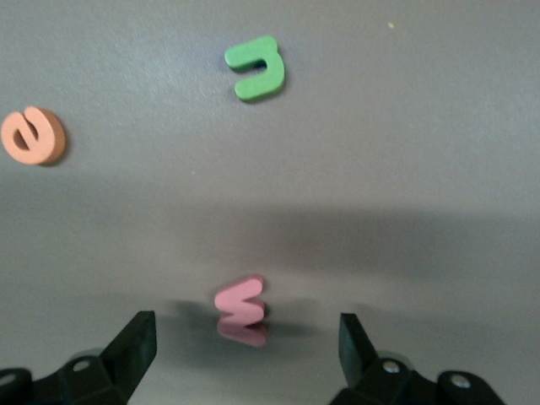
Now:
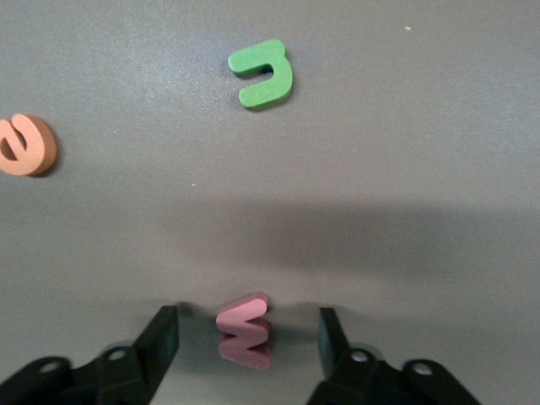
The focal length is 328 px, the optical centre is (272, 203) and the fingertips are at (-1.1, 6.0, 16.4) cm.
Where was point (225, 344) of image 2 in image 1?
[223, 322]
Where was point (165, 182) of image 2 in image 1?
[166, 170]
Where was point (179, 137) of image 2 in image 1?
[179, 127]
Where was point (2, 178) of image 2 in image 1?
[15, 167]
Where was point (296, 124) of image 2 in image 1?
[289, 115]
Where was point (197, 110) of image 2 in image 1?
[196, 103]
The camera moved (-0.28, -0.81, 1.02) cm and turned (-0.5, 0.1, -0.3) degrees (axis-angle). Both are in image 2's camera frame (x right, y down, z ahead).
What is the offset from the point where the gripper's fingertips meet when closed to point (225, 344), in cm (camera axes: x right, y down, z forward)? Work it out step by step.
Same point in image 1: (223, 322)
Lens distortion: small
Without the rotation = (223, 322) rotated by (0.5, -0.1, 0.3) degrees = (222, 319)
Parallax in y = 319 - 344 = -25 px
Pixels from centre = 319 - 203 = 116 px
Depth = (focal length * move down - pixels from centre * move ahead) / parallax = (328 * (-0.81) - 116 * 1.02) / (-25) = (-265.68 - 118.32) / (-25) = -384 / (-25) = 15.4 cm
Right of the camera = (x - centre x) * depth / focal length = (225 - 272) * 15.4 / 328 = -2.2 cm
Down from the camera = (y - centre y) * depth / focal length = (344 - 203) * 15.4 / 328 = 6.6 cm
Offset = (right, down, depth) - fingertips = (-2.2, 6.6, 15.4) - (-1.1, 6.0, 16.4) = (-1.1, 0.6, -1.0) cm
Between the fingers? yes
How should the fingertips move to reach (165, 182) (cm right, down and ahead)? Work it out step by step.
Same point in image 1: (166, 170)
Lens distortion: small
Without the rotation = (166, 170) rotated by (0.5, -0.1, 0.3) degrees = (165, 167)
Parallax in y = 167 - 182 = -15 px
Pixels from centre = 167 - 203 = -36 px
Depth = (focal length * move down - pixels from centre * move ahead) / parallax = (328 * (-0.81) - (-36) * 1.02) / (-15) = (-265.68 - (-36.72)) / (-15) = -228.96 / (-15) = 15.3 cm
Right of the camera = (x - centre x) * depth / focal length = (165 - 272) * 15.3 / 328 = -5.0 cm
Down from the camera = (y - centre y) * depth / focal length = (182 - 203) * 15.3 / 328 = -1.0 cm
Offset = (right, down, depth) - fingertips = (-5.0, -1.0, 15.3) - (-1.1, 6.0, 16.4) = (-3.9, -7.0, -1.1) cm
Between the fingers? no
